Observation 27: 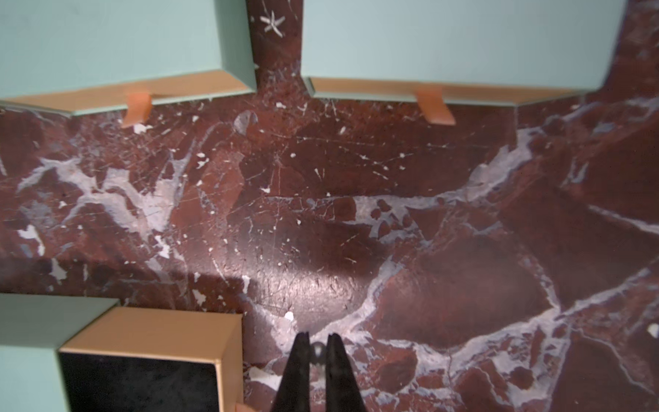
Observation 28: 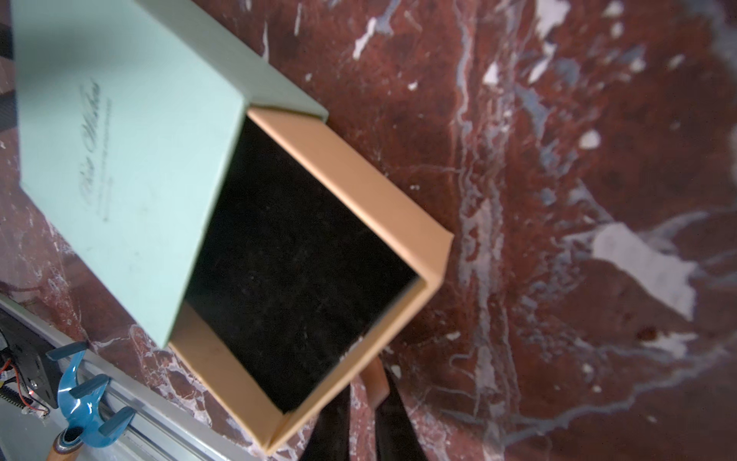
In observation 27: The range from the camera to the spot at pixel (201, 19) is 3 in.
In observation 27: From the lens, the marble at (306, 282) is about 5 in away.
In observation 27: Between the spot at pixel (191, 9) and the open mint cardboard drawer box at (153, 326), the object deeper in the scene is the open mint cardboard drawer box at (153, 326).
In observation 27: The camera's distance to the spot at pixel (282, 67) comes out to 4 in.
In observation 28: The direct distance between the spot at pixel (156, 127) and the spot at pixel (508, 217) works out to 4 in.
